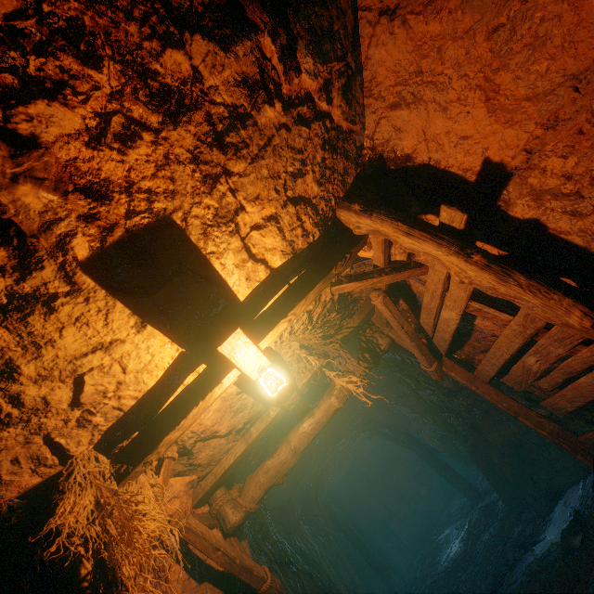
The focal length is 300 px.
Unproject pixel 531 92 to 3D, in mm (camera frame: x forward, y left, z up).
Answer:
(2182, -1721, 1503)

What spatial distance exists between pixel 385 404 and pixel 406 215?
972 centimetres

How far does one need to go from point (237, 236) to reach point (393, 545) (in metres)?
18.1

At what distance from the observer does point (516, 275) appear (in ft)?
8.16

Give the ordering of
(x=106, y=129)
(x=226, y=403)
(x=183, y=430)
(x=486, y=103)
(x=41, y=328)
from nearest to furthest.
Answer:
(x=106, y=129)
(x=41, y=328)
(x=486, y=103)
(x=183, y=430)
(x=226, y=403)

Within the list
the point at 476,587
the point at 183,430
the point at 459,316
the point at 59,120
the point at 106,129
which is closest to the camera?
the point at 59,120

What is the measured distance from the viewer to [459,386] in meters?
6.39

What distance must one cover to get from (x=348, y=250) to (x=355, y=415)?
856cm

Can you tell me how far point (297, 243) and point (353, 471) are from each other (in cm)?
1679

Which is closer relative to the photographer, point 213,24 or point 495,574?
point 213,24

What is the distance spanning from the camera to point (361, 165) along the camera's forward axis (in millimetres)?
3504

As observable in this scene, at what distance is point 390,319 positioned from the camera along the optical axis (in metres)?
4.49

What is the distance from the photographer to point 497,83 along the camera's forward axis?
2291 mm

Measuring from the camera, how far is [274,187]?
2.82 meters

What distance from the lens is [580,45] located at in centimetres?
184

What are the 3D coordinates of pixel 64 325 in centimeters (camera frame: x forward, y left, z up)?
(208, 163, -20)

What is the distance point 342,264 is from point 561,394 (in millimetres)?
2979

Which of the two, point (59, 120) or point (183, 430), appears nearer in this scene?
point (59, 120)

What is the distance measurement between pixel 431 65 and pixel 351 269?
107 inches

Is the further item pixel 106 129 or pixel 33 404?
pixel 33 404

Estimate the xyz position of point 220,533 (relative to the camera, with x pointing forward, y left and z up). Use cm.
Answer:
(435, 112, -346)

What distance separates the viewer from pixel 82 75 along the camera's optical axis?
1.42 meters

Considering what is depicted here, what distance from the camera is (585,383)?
308 centimetres
